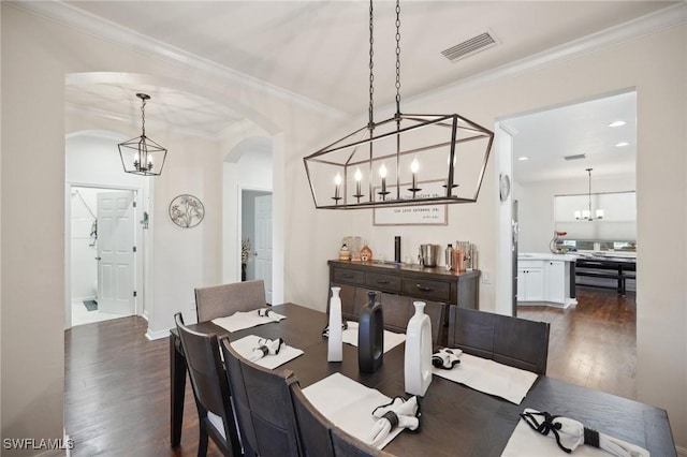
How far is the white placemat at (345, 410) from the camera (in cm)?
115.2
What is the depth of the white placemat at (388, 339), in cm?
182.4
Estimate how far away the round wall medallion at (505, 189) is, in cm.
336.7
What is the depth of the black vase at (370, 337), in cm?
138.7
